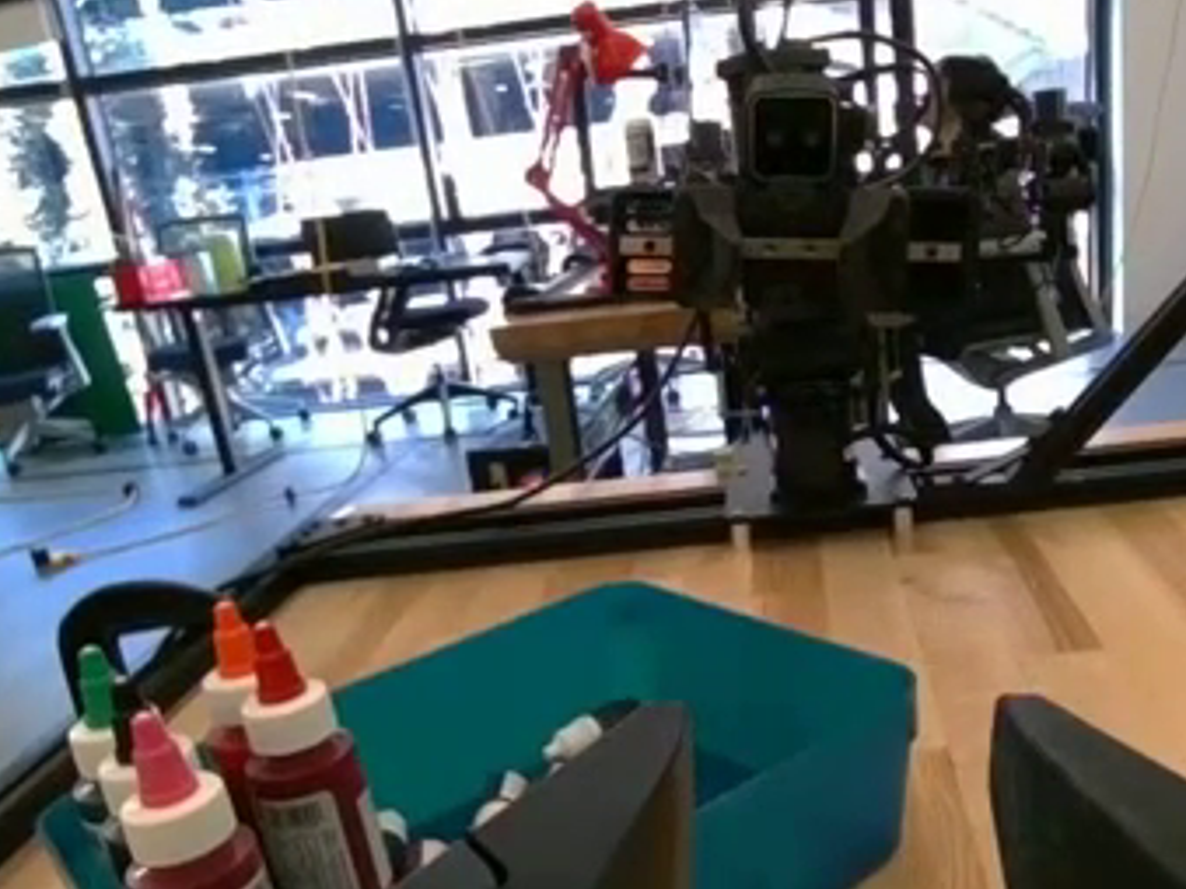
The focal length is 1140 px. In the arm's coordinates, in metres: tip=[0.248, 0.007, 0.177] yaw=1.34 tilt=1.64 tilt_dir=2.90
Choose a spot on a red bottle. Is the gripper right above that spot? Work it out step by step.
Red bottle: pixel (229, 684)
Going straight down, the gripper lands: below the image
Offset right in the image ≈ -0.195 m
Offset up in the image ≈ 0.251 m
Image right, in the arm's axes = (cos(yaw), sin(yaw)) = (cos(1.34), sin(1.34)) = (0.229, 0.973)
Image up, in the arm's axes = (-sin(yaw), cos(yaw)) = (-0.973, 0.229)
Move = offset right × image right + offset up × image up = -0.195 × (0.229, 0.973) + 0.251 × (-0.973, 0.229) = (-0.289, -0.132) m
Goal = tip + move = (0.248, 0.007) + (-0.289, -0.132) = (-0.041, -0.125) m
Distance to move = √((-0.289)² + (-0.132)²) = 0.318 m
Lined up (within 0.02 m)? 0.318 ≥ 0.02, so no
